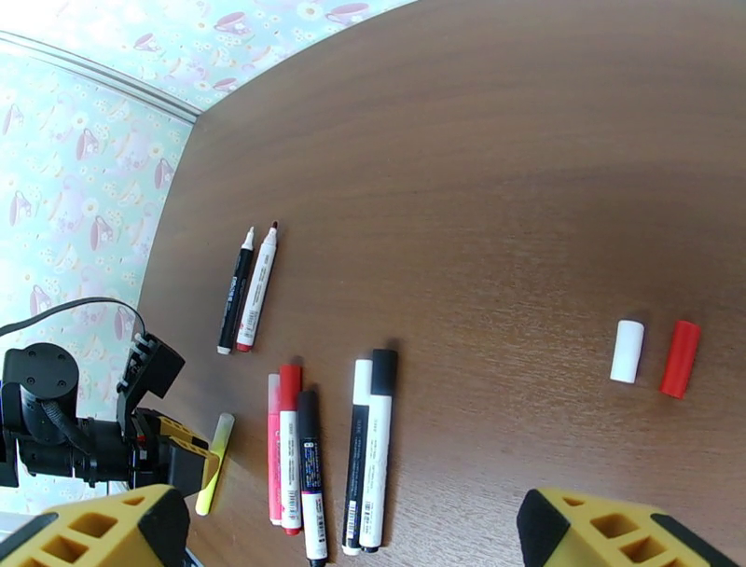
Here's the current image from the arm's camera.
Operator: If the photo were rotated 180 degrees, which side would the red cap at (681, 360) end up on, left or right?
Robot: Left
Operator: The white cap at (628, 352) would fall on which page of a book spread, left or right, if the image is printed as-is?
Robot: Right
